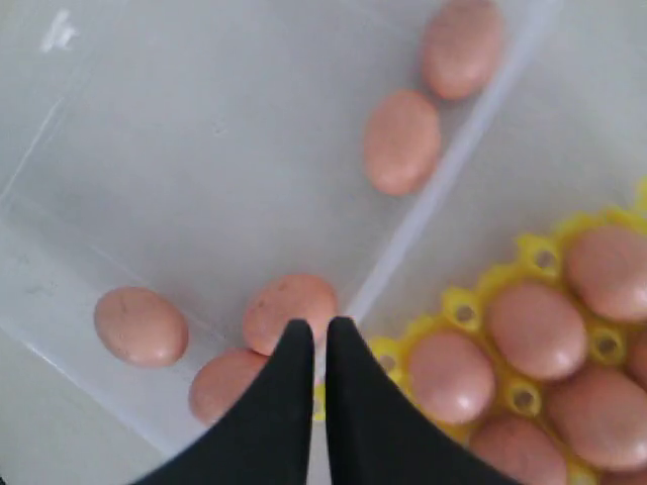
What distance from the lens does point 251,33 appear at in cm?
32.2

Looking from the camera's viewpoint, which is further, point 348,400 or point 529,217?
point 529,217

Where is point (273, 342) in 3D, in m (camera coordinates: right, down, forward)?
(-0.027, 0.066, 0.273)

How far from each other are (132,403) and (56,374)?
57 millimetres

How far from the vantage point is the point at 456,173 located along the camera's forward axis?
0.304 meters

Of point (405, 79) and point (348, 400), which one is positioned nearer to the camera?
point (348, 400)

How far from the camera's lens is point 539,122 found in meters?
0.299

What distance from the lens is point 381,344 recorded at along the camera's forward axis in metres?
0.281

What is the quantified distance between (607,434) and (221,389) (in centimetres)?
19.0

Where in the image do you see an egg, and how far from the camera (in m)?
(287, 308), 0.270 m

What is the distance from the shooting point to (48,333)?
336 mm

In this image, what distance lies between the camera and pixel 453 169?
30.4cm

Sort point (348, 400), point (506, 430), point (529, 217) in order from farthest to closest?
point (529, 217) → point (506, 430) → point (348, 400)

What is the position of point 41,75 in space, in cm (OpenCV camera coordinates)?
(-18.7, -9.8, 33.6)

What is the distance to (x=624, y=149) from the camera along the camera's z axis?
0.292m

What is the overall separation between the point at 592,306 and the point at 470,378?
6.8 cm

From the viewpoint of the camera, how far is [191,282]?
1.065ft

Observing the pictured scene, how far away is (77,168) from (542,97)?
299 mm
